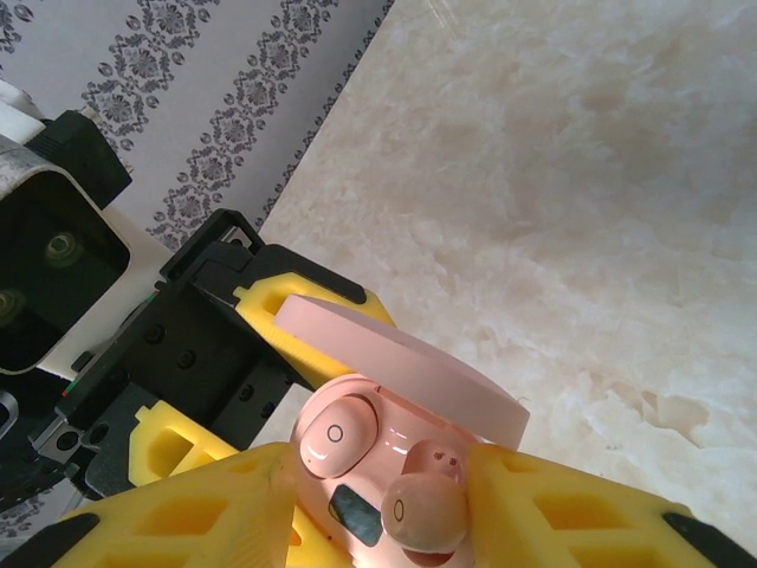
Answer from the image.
How much does the pink earbud @ (x=343, y=432) measure along its longest side? -> It measures roughly 2 cm.
What is the depth value of the pink earbud @ (x=343, y=432)? -> Maybe 11 cm.
